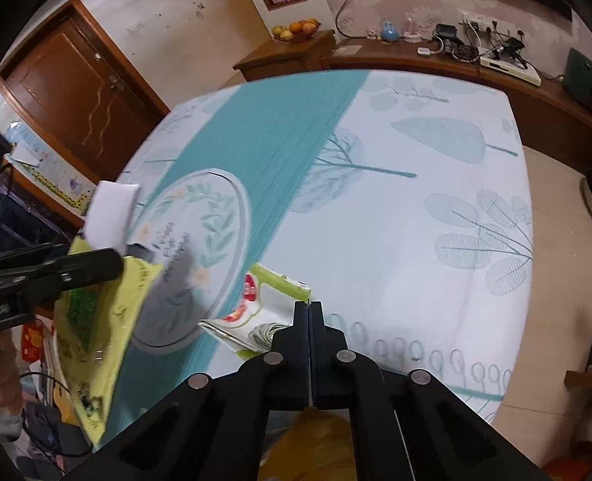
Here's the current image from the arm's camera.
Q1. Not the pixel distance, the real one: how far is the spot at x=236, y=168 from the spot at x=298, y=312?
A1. about 16.9cm

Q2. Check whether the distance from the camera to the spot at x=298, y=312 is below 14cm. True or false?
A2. true

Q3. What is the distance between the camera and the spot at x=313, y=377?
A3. about 7.2cm

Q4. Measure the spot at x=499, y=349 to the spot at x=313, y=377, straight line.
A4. about 11.0cm

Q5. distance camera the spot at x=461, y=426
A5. about 4.0cm

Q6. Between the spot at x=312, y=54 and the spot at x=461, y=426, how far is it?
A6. about 149.7cm

